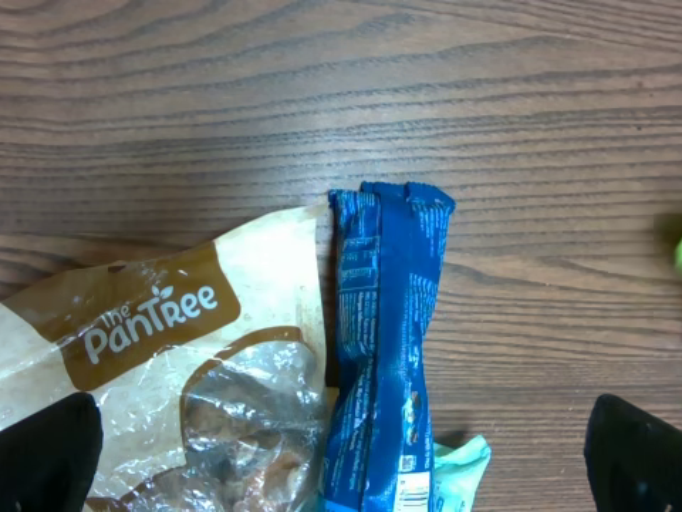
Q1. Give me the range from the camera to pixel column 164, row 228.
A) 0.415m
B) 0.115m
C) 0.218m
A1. C

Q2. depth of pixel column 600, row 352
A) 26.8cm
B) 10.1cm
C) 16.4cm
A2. A

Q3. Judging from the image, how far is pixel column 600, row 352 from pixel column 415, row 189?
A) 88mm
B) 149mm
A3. B

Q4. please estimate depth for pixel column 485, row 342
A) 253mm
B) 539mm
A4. A

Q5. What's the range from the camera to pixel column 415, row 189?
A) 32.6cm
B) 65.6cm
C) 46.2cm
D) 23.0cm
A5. D

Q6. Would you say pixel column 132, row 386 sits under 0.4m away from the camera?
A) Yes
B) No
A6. A

